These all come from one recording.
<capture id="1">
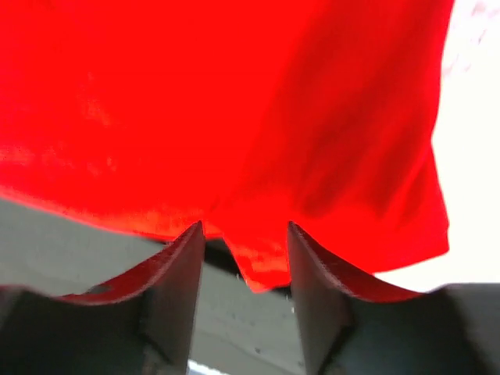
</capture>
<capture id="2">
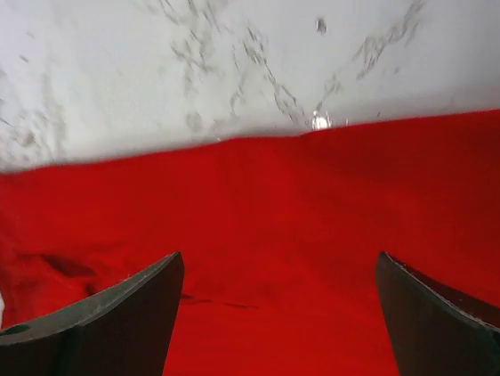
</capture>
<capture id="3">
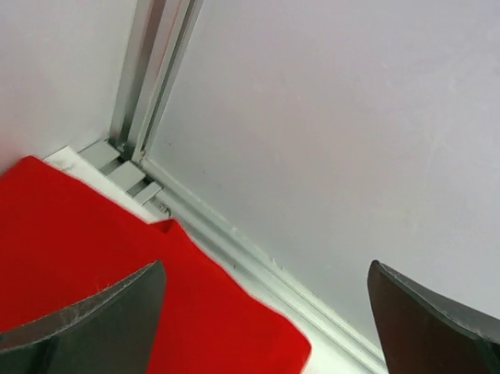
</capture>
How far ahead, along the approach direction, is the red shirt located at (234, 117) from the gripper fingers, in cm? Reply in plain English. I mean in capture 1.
The fingertips would come level with the red shirt located at (234, 117) after a forward move of 3.0 cm.

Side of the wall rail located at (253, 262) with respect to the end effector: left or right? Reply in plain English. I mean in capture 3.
To reach the wall rail located at (253, 262), the hand has to go left.

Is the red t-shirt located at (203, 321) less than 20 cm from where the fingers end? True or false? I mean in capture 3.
True

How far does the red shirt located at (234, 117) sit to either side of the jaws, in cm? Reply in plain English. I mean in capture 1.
Measured left/right from the fingertips, the red shirt located at (234, 117) sits 0.4 cm to the left.

